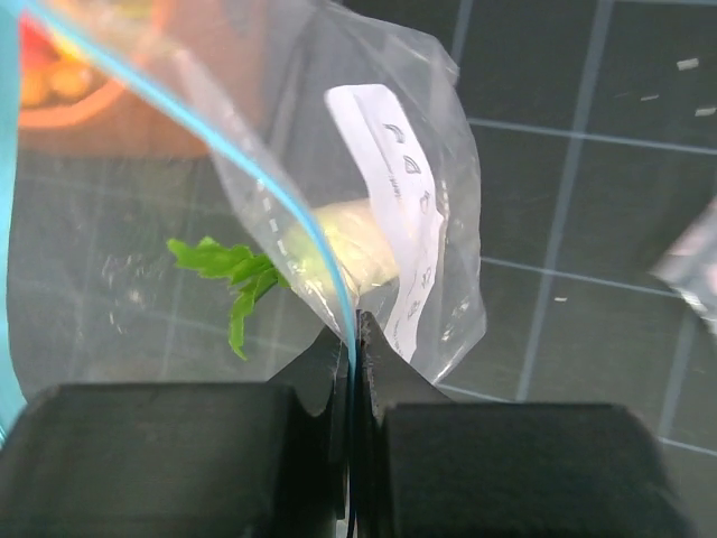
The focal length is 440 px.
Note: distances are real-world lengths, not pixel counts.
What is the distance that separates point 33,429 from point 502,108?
37.3 cm

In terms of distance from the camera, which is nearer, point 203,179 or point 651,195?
point 651,195

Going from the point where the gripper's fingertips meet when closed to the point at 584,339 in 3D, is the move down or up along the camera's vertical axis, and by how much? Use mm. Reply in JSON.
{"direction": "down", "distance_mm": 37}

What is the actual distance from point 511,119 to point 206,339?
0.326 meters

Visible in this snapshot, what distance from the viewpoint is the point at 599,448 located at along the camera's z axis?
3.1cm

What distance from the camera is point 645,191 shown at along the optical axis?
0.328 metres

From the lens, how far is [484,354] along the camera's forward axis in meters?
0.354

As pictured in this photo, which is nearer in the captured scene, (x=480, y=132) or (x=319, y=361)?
(x=319, y=361)

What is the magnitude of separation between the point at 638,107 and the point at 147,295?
1.475ft

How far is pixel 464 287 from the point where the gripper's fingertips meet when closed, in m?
0.223

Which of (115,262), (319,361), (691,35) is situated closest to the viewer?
(319,361)

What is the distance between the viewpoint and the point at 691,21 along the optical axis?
12.63 inches

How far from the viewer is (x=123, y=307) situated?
429mm

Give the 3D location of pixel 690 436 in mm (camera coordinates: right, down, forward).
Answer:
(246, 125, 323)

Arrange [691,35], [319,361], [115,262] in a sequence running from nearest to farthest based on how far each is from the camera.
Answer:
[319,361] < [691,35] < [115,262]

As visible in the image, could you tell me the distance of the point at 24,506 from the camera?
0.029 meters

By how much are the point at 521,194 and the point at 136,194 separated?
0.355m

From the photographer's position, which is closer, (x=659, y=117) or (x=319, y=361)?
(x=319, y=361)

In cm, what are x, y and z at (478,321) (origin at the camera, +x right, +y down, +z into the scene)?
(9.5, 4.2, 35.2)

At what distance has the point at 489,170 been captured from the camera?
35.2 centimetres

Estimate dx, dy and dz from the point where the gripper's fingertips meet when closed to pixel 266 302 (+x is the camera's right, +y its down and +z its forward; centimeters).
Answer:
(-8.1, 1.2, 24.4)

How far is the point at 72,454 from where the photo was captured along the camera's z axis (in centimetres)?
3.1

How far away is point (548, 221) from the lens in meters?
0.343

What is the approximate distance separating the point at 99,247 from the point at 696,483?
0.554 m

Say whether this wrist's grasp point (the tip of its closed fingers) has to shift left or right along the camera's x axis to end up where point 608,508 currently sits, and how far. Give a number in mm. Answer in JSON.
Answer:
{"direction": "right", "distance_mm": 19}

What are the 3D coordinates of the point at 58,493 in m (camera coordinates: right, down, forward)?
(-0.020, 0.015, 0.029)

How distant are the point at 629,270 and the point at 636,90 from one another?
0.448 ft
